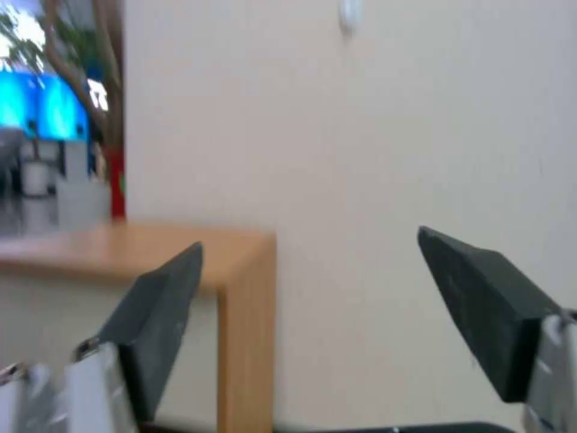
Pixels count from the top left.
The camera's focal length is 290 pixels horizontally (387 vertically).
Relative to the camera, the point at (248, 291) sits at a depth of 51.5 centimeters.
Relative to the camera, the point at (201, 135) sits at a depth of 74.5 centimeters.
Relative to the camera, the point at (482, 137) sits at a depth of 67.2 centimeters.
